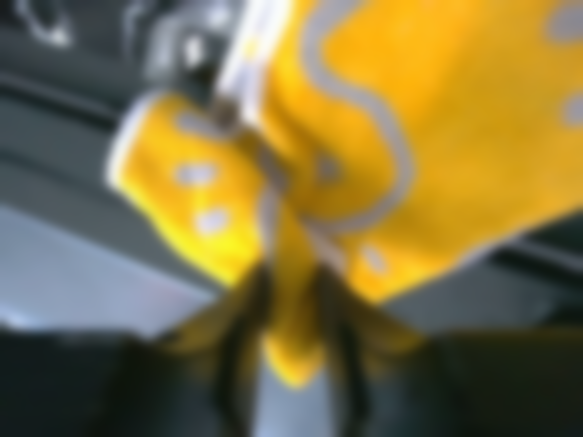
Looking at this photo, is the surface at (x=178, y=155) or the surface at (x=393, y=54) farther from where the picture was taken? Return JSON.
{"estimate": "surface at (x=178, y=155)"}
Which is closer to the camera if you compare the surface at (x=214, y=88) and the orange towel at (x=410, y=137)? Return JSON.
{"estimate": "orange towel at (x=410, y=137)"}
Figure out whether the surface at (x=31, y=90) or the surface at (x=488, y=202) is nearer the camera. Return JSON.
{"estimate": "surface at (x=488, y=202)"}
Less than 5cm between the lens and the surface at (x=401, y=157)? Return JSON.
{"estimate": false}
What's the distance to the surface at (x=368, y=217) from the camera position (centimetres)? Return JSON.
{"estimate_cm": 15.7}
